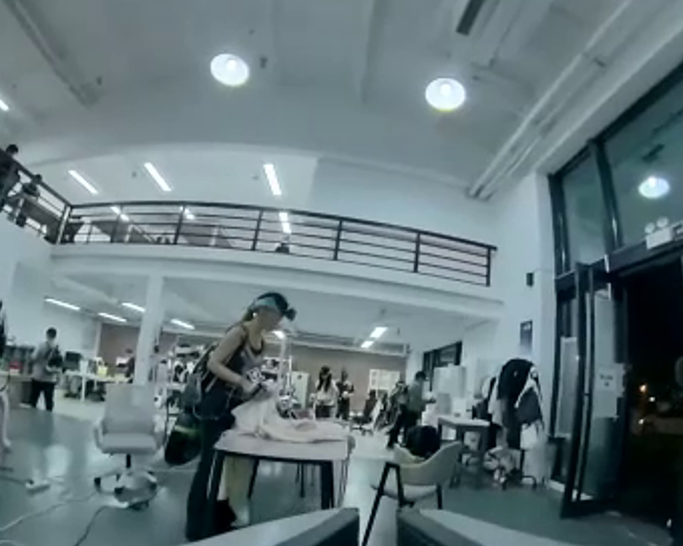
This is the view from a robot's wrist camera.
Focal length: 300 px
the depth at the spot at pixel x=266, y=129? ~5185 mm
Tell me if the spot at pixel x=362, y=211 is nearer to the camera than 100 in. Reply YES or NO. NO
